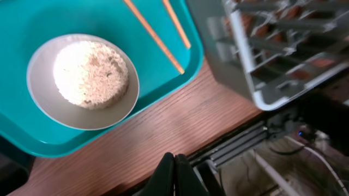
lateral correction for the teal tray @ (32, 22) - 17cm to the left
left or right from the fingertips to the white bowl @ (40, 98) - left
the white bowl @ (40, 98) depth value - 20cm
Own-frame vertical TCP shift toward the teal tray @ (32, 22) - up
